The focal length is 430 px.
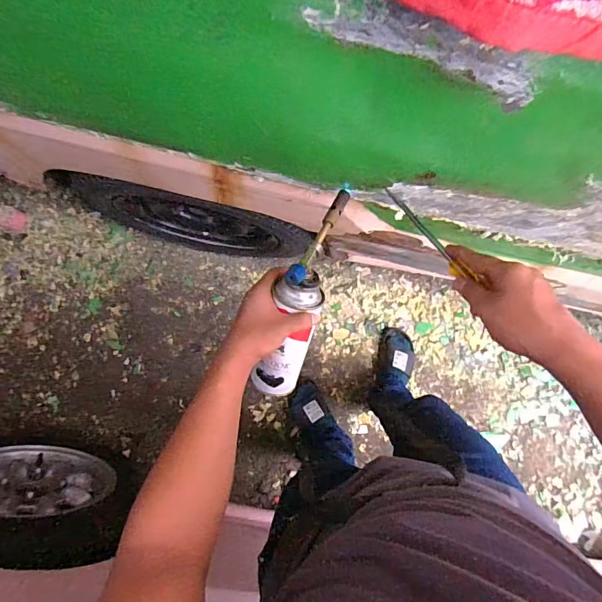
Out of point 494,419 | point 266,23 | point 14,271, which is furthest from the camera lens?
point 494,419

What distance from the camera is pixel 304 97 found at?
372mm

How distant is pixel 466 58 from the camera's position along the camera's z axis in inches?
11.39

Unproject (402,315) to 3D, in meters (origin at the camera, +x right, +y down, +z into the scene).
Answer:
(0.308, 0.045, 1.298)

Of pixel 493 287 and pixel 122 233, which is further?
pixel 122 233

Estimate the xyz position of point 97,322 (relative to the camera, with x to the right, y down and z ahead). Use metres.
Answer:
(-0.583, 0.060, 1.227)

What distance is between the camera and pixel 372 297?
1.299 m

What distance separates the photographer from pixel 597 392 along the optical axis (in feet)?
1.071

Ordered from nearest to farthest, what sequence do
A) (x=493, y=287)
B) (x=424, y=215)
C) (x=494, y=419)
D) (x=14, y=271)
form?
(x=493, y=287) → (x=424, y=215) → (x=14, y=271) → (x=494, y=419)

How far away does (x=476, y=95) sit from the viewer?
322mm

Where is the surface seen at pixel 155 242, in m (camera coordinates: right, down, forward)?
(-0.428, -0.171, 1.257)

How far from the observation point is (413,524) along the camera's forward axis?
31.7 cm

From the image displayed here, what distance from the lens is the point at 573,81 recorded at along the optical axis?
293 millimetres

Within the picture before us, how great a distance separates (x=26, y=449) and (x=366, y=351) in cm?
92.4

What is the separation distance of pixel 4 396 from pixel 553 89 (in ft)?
4.625

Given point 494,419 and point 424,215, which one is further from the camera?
point 494,419

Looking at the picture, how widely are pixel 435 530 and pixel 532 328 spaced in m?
0.176

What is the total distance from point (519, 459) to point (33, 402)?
4.767 ft

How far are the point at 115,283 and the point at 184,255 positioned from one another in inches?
8.18

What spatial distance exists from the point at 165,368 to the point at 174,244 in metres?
0.367

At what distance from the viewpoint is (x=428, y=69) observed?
30.4 cm

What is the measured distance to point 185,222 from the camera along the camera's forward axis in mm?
1100

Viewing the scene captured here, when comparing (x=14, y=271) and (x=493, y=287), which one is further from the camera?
(x=14, y=271)
